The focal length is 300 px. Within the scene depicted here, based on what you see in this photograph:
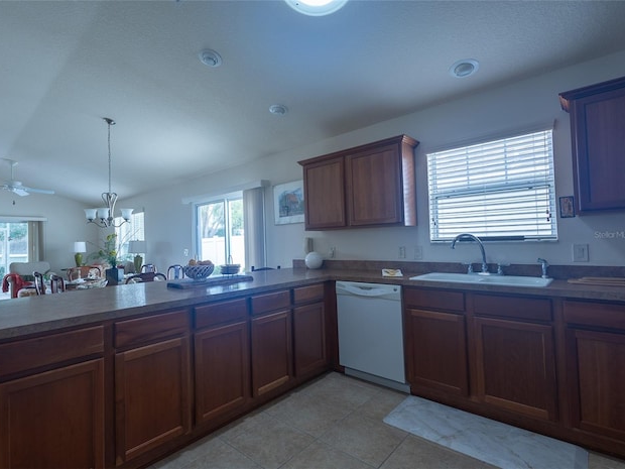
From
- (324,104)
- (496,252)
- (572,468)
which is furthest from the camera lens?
(324,104)

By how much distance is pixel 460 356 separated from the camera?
2097 millimetres

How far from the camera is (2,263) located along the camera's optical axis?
6.91 metres

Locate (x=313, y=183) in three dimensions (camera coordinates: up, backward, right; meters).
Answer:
(0.58, -3.36, 0.00)

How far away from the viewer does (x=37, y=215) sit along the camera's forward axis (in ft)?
24.3

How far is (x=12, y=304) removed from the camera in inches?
64.5

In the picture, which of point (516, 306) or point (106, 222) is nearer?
point (516, 306)

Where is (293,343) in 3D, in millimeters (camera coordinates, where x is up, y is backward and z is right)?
(-904, -2475, -156)

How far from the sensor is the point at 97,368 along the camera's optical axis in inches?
56.6

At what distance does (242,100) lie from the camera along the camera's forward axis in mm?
3029

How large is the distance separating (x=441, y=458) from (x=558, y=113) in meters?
2.50

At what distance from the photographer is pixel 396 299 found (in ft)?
7.77

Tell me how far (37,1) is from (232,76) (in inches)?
53.7

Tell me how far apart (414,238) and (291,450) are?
205 centimetres

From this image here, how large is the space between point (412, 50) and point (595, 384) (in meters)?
2.39

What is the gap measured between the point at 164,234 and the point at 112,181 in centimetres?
149

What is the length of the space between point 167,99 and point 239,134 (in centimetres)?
86

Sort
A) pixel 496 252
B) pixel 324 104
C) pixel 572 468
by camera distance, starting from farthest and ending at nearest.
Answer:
pixel 324 104 → pixel 496 252 → pixel 572 468

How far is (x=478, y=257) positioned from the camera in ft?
8.48

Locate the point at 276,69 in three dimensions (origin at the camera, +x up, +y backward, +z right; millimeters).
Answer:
(1402, -2526, -305)

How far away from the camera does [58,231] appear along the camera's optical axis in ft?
25.5

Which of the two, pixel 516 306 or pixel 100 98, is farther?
pixel 100 98
